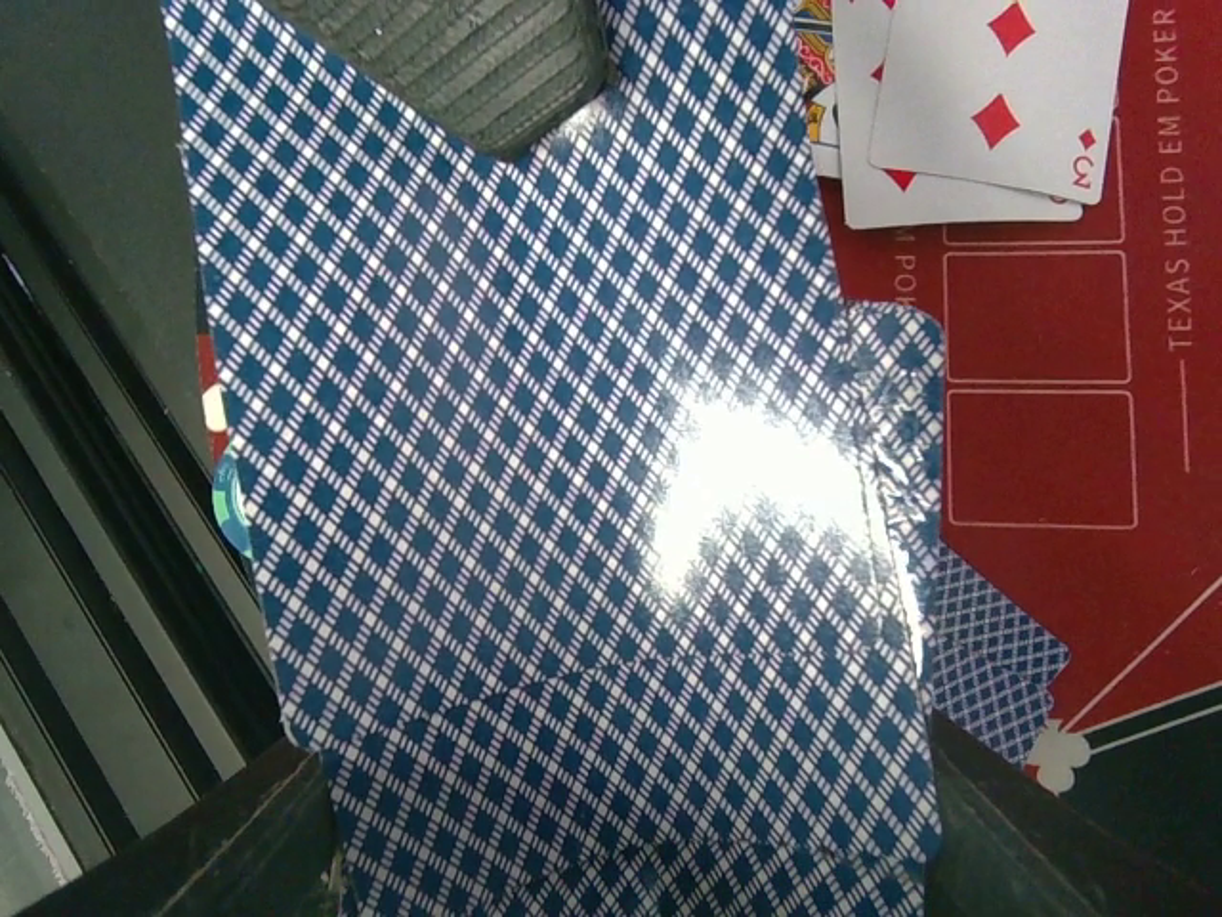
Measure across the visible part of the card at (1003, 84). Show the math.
Real size ~ 6.0 cm
Edges: (886, 65), (1112, 103)
Size in pixels = sqrt((1112 - 886)**2 + (103 - 65)**2) = 229 px
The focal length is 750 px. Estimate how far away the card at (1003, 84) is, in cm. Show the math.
Depth = focal length * real size / size in pixels = 750 * 6.0 / 229 = 19.7 cm
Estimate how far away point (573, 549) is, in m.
0.072
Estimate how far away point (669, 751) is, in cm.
7.1
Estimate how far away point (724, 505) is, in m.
0.071
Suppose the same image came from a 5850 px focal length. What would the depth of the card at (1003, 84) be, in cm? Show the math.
Depth = focal length * real size / size in pixels = 5850 * 6.0 / 229 = 153.3 cm
